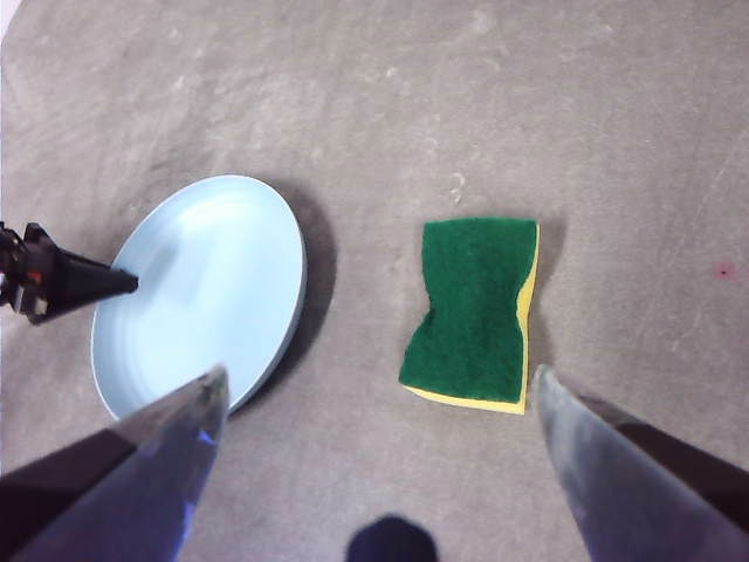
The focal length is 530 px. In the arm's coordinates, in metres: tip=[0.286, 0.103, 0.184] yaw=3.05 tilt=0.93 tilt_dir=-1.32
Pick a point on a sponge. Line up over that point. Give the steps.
Sponge: at (466, 354)
Going straight down, the gripper lands at: (518, 471)
Error right in the picture ≈ -0.013 m
Error up in the picture ≈ 0.054 m
Picture right, in the arm's axes = (cos(yaw), sin(yaw)) = (cos(3.05), sin(3.05)) = (-0.996, 0.091)
Picture up, in the arm's axes = (-sin(yaw), cos(yaw)) = (-0.091, -0.996)
Move = error right × picture right + error up × picture up = -0.013 × (-0.996, 0.091) + 0.054 × (-0.091, -0.996) = (0.008, -0.055) m
Goal = tip + move = (0.286, 0.103) + (0.008, -0.055) = (0.294, 0.048) m
Length of the move = √(0.008² + (-0.055)²) = 0.056 m
Lined up before the move (within 0.02 m)? 0.056 ≥ 0.02, so no
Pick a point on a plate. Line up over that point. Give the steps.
Plate: at (217, 260)
Going straight down, the gripper lands at: (518, 471)
Error right in the picture ≈ -0.215 m
Error up in the picture ≈ 0.167 m
Picture right, in the arm's axes = (cos(yaw), sin(yaw)) = (cos(3.05), sin(3.05)) = (-0.996, 0.091)
Picture up, in the arm's axes = (-sin(yaw), cos(yaw)) = (-0.091, -0.996)
Move = error right × picture right + error up × picture up = -0.215 × (-0.996, 0.091) + 0.167 × (-0.091, -0.996) = (0.199, -0.186) m
Goal = tip + move = (0.286, 0.103) + (0.199, -0.186) = (0.485, -0.083) m
Length of the move = √(0.199² + (-0.186)²) = 0.272 m
Lined up before the move (within 0.02 m)? 0.272 ≥ 0.02, so no
